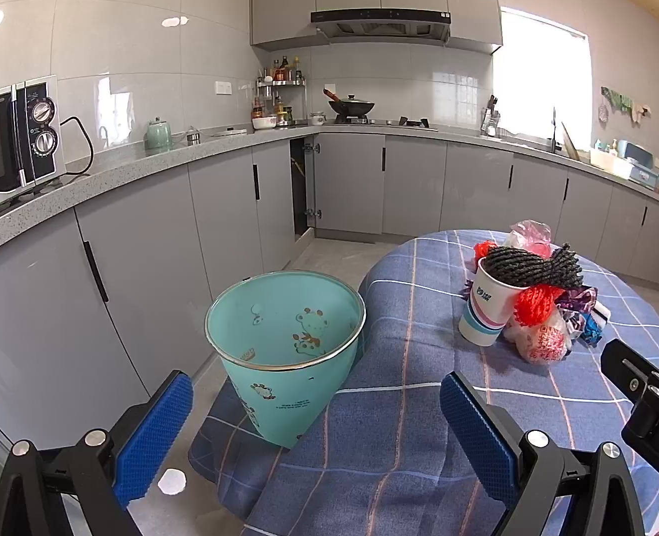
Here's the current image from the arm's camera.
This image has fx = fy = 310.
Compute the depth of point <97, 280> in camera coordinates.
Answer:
528 mm
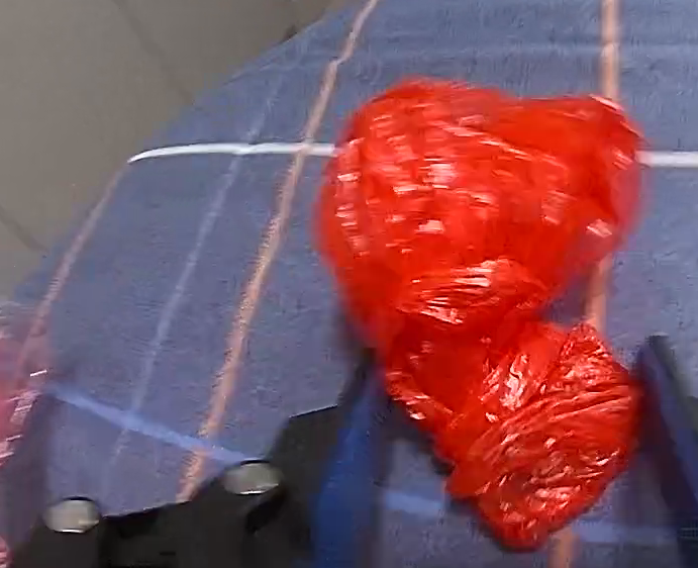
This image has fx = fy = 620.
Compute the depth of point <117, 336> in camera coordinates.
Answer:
187 mm
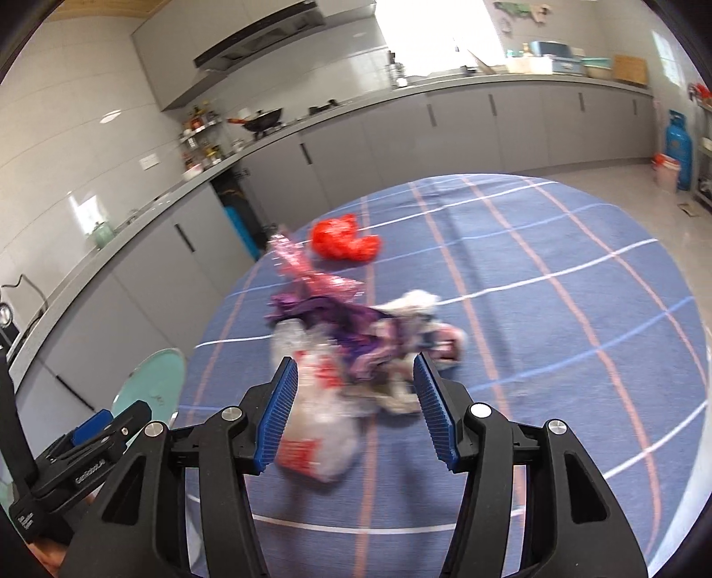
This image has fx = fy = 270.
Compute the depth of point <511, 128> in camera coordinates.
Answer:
1348 mm
